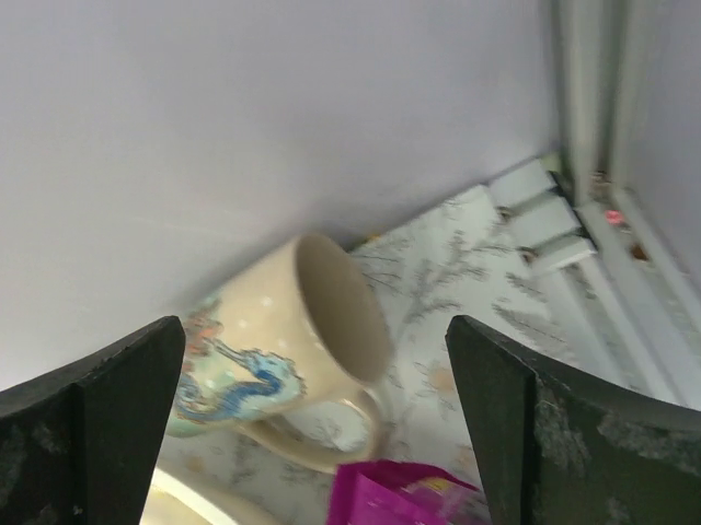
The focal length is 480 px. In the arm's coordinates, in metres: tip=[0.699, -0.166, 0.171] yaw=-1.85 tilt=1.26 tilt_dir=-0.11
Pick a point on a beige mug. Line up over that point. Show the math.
Beige mug: at (288, 341)
Where the gripper would land: (439, 375)
Error right in the image ≈ -0.052 m
Error up in the image ≈ 0.011 m
Image right, in the arm's axes = (cos(yaw), sin(yaw)) = (cos(-1.85), sin(-1.85)) = (-0.276, -0.961)
Image up, in the arm's axes = (-sin(yaw), cos(yaw)) = (0.961, -0.276)
Move = error right × image right + error up × image up = -0.052 × (-0.276, -0.961) + 0.011 × (0.961, -0.276) = (0.025, 0.047) m
Goal = tip + move = (0.699, -0.166) + (0.025, 0.047) = (0.724, -0.119) m
Length of the move = √(0.025² + 0.047²) = 0.053 m
Lined up before moving (within 0.02 m)? 0.053 ≥ 0.02, so no
